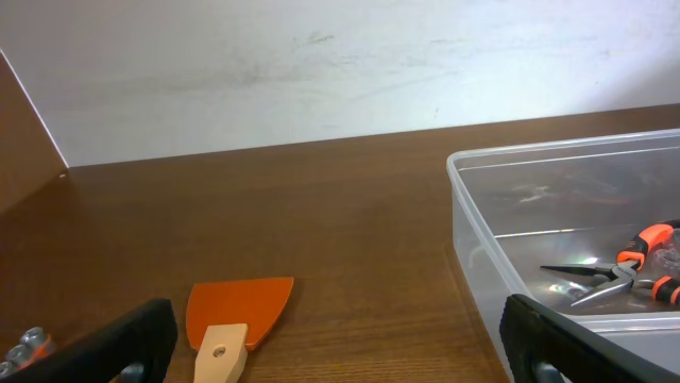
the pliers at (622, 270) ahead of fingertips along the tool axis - 0.156 m.
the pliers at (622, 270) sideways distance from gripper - Right by 0.234 m.
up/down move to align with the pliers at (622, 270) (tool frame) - Down by 0.111 m.
